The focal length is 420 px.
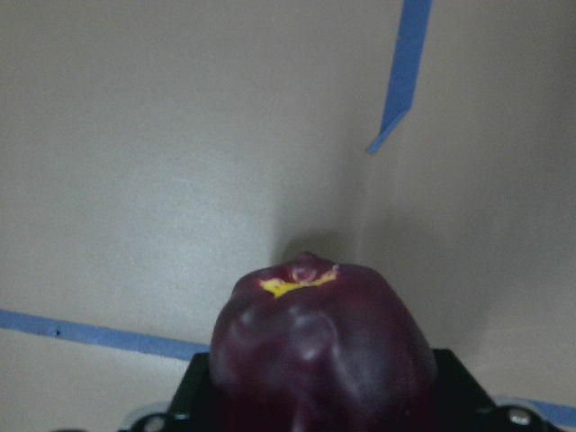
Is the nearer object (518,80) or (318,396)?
(318,396)

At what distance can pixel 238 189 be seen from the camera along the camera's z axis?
0.561ft

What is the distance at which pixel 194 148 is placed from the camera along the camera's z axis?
0.169m

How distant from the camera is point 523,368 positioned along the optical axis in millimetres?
172

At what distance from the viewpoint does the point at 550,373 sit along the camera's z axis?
0.171 metres

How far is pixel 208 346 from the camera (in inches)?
7.45

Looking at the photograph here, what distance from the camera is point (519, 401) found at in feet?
0.553

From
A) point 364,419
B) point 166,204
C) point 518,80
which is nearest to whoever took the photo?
point 364,419

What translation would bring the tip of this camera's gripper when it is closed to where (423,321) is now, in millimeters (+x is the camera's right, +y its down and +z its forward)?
(44, -14, 13)

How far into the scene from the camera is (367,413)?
0.401ft

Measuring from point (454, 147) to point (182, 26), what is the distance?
0.368 feet

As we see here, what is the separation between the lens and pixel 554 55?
14.5cm

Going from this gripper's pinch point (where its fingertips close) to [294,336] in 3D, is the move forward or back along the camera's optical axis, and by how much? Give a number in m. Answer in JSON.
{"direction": "back", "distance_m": 0.035}

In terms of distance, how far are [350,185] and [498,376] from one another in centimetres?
10.2

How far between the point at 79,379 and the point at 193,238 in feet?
0.315

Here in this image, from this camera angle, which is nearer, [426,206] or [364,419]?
[364,419]

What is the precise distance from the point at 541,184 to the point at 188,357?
164 millimetres

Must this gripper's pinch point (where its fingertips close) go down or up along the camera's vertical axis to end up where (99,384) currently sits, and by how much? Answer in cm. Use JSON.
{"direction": "down", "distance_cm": 2.4}

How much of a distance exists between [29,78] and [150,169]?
62 mm

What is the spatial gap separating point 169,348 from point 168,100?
4.33 inches

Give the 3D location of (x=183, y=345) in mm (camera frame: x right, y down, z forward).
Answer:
(-49, 59, 191)

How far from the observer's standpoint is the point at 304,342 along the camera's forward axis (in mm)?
124

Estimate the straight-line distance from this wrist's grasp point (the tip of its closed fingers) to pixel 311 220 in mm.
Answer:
57

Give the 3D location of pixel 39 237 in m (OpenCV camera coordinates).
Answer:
(-0.113, 0.009, 0.188)

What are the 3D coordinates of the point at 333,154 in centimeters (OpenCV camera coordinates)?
(1.7, -2.4, 16.3)

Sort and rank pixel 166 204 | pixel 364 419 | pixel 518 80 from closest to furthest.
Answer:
pixel 364 419, pixel 518 80, pixel 166 204

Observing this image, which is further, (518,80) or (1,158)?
(1,158)
